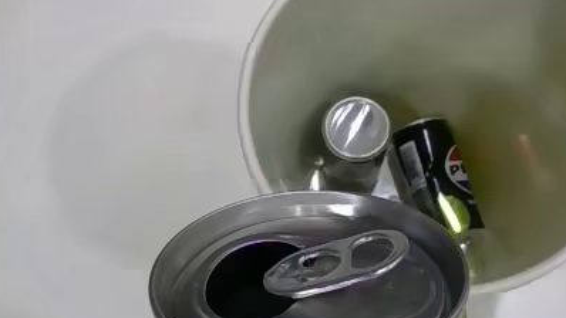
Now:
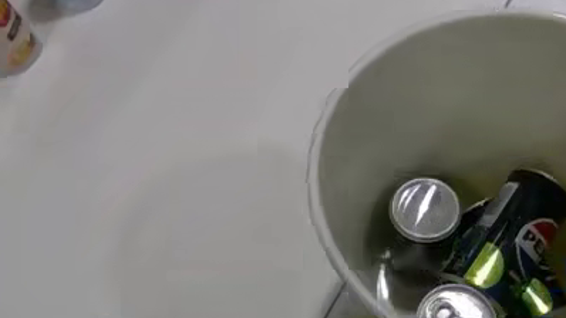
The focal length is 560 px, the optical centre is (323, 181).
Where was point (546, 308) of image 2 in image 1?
[461, 227]
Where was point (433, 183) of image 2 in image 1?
[366, 103]
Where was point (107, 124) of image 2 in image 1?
[39, 2]
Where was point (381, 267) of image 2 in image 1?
[315, 173]
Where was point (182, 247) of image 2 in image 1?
[119, 141]
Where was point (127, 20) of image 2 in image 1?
out of view
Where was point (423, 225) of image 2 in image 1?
[353, 144]
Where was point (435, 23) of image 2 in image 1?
out of view
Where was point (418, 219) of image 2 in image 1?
[349, 139]
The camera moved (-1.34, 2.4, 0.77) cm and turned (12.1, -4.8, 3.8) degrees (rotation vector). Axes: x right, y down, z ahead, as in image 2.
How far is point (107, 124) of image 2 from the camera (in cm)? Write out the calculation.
In image 1: (39, 2)
Lens distortion: small
Corrected for the turn = (39, 2) rotated by (-12.1, 4.8, -3.8) degrees = (99, 146)
Disparity in y = 146 - 124 = 22 px
Pixels from centre = 146 - 181 = -35 px
Depth = (focal length * move down - pixels from centre * move ahead) / disparity = (560 * 2.4 - (-35) * 0.77) / 22 = (1344 - (-26.95)) / 22 = 1370.95 / 22 = 62.3 cm
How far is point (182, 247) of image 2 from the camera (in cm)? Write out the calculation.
In image 1: (119, 141)
Lens distortion: small
Corrected for the turn = (119, 141) rotated by (-12.1, 4.8, -3.8) degrees = (171, 271)
Disparity in y = 271 - 247 = 24 px
Pixels from centre = 271 - 181 = 90 px
Depth = (focal length * move down - pixels from centre * move ahead) / disparity = (560 * 2.4 - 90 * 0.77) / 24 = (1344 - 69.3) / 24 = 1274.7 / 24 = 53.1 cm
